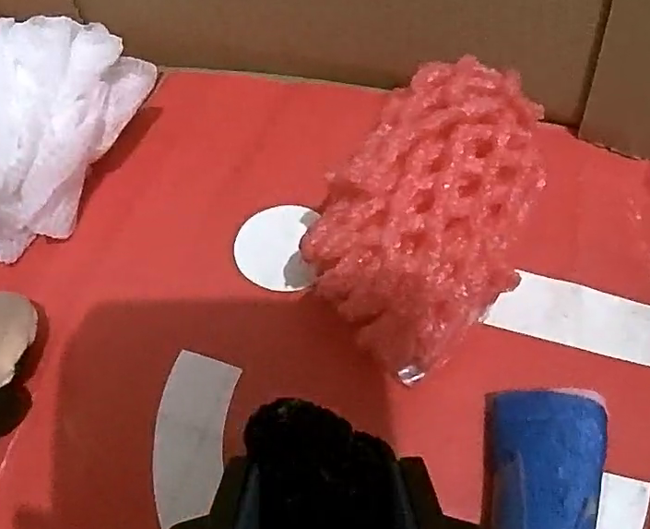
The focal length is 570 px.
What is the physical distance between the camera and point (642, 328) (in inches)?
5.97

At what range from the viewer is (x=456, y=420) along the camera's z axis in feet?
0.470

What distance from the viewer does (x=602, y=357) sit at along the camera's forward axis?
14.9 cm

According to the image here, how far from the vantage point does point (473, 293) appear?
0.135 m

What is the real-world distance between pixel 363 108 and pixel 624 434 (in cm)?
14.2

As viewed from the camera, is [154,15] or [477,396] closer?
[477,396]

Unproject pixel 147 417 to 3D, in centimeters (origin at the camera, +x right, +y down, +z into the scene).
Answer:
(-5.0, 4.2, 15.1)

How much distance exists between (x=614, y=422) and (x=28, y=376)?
6.97 inches

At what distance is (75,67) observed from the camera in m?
0.166

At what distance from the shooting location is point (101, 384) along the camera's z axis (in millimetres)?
158

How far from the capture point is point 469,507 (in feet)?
0.428

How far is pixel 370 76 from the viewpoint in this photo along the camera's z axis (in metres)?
0.208

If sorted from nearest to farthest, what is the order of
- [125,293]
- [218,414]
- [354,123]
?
[218,414]
[125,293]
[354,123]

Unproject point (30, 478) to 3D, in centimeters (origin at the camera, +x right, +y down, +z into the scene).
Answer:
(-8.7, 6.1, 14.3)

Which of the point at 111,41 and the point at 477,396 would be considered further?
the point at 111,41

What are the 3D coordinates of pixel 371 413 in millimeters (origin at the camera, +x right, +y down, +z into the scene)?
(12, 39, 147)

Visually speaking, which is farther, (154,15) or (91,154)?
(154,15)

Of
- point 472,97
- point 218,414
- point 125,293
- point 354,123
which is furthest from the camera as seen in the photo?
point 354,123

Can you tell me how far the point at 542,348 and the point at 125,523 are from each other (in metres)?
0.126

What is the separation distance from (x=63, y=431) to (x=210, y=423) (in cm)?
4.7

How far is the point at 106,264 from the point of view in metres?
0.182

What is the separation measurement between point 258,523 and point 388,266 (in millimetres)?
61
